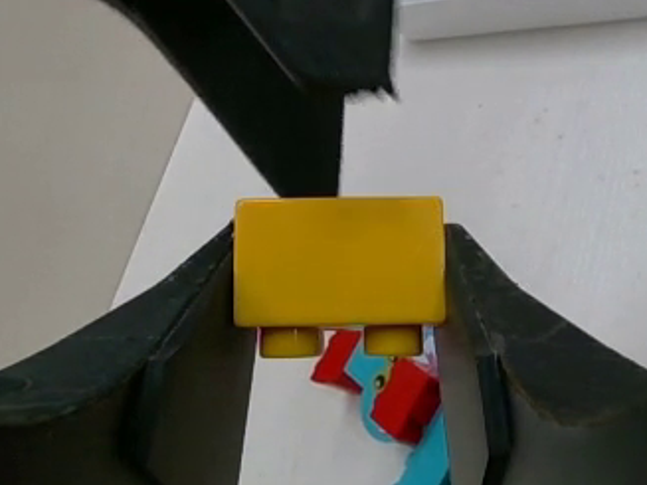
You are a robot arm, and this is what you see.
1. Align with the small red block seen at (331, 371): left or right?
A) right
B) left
B
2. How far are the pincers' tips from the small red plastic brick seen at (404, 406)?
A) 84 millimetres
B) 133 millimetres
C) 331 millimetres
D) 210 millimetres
D
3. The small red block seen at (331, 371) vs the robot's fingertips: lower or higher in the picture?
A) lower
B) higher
A
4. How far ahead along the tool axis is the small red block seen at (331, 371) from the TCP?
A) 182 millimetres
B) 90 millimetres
B
